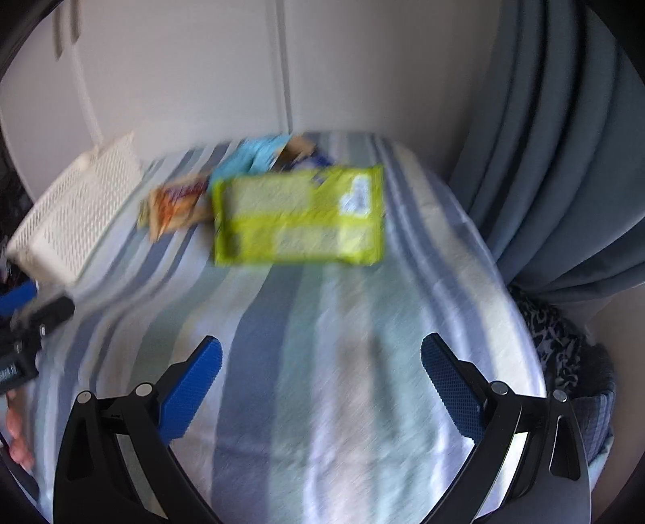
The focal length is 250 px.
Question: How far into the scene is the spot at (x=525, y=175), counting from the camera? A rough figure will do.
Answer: Roughly 24 cm

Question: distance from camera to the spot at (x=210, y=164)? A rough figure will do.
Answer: Roughly 34 cm

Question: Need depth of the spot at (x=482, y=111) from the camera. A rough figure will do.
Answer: Roughly 26 cm

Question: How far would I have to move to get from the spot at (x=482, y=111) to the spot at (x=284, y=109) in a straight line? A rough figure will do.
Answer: Roughly 32 cm

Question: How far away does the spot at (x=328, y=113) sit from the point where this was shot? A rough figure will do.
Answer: Roughly 36 cm

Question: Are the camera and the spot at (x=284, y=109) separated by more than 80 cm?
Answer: No

